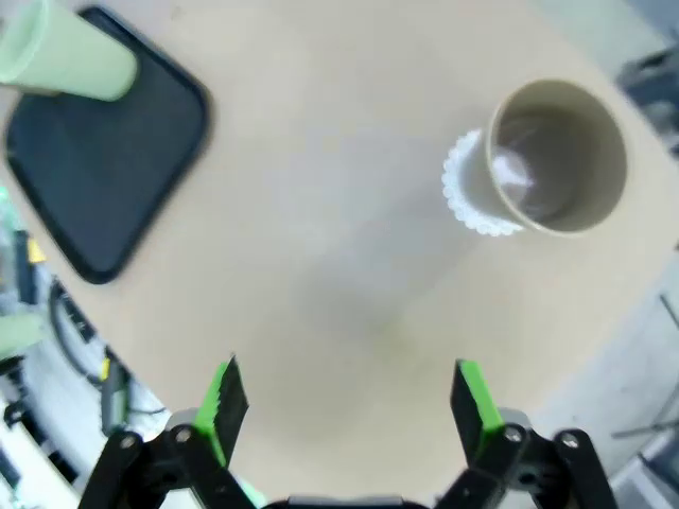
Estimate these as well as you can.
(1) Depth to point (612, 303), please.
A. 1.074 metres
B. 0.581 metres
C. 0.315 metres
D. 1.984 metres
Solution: C
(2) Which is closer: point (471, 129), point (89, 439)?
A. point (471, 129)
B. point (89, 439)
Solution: A
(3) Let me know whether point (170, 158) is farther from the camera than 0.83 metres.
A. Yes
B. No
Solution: B
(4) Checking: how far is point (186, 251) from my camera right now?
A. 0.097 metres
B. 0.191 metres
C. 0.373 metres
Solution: C
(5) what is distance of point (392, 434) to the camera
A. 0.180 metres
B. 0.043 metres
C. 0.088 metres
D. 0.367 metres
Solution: D
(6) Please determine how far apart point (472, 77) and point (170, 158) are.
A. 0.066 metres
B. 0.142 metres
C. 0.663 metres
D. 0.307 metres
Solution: D
